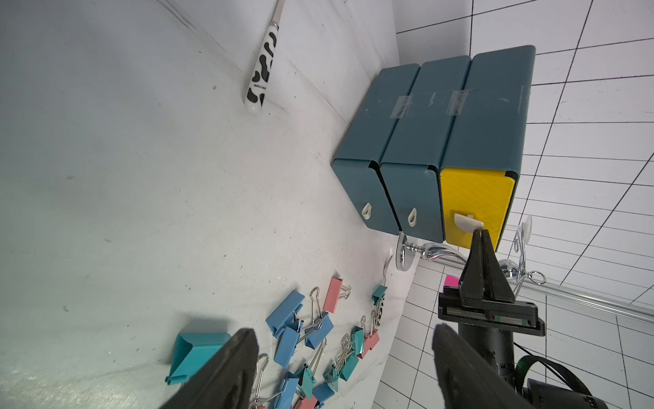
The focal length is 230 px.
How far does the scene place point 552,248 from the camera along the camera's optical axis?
0.687 meters

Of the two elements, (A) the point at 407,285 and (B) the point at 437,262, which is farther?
(B) the point at 437,262

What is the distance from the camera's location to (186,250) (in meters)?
0.192

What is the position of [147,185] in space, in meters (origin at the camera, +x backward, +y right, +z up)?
(-0.163, -0.136, 0.013)

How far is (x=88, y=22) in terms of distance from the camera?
0.426 ft

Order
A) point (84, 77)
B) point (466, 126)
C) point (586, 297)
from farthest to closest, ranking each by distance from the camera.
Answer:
point (586, 297)
point (466, 126)
point (84, 77)

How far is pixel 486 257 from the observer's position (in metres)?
0.248

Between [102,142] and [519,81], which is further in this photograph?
[519,81]

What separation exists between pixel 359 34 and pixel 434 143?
212mm

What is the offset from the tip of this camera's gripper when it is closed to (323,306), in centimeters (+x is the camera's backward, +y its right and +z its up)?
(-28.8, -2.4, -10.7)

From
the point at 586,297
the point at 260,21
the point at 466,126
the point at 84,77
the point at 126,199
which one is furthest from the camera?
the point at 586,297

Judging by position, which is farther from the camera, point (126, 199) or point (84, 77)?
point (126, 199)

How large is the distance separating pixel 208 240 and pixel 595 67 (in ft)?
2.068

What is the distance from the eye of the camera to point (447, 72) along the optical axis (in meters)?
0.333

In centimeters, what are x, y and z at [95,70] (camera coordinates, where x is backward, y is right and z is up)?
(-13.5, -14.3, 7.4)

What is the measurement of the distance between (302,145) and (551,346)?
0.959 meters

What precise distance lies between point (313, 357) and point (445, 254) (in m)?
0.461

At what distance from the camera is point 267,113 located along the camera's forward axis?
0.238 meters

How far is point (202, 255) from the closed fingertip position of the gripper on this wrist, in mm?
163

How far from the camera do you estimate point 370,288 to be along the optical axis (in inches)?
21.89

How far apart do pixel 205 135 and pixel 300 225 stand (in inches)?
6.09

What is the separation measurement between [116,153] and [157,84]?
5.2 cm

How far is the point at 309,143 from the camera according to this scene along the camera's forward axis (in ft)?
0.975

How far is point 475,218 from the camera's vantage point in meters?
0.284

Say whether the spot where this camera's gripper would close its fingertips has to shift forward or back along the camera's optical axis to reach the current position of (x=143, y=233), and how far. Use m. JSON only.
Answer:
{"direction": "forward", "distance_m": 0.070}

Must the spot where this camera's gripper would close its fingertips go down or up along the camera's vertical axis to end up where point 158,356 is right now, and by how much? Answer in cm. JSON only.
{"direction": "down", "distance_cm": 6.5}

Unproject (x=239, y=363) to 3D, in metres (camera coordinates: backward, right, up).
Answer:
(-0.081, -0.035, -0.052)
